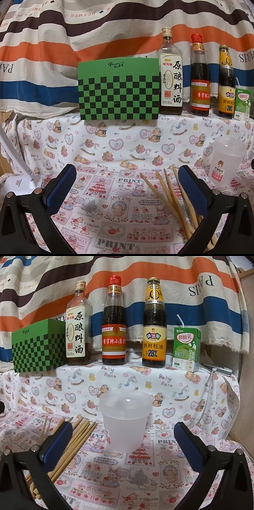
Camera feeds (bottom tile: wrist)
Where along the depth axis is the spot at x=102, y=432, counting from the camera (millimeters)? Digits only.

262

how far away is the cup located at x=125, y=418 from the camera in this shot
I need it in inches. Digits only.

6.7

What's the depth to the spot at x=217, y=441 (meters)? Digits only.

0.199

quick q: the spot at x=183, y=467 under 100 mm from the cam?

No.

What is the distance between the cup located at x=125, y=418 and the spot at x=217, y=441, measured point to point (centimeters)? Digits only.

23.6

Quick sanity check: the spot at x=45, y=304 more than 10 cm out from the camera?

Yes.

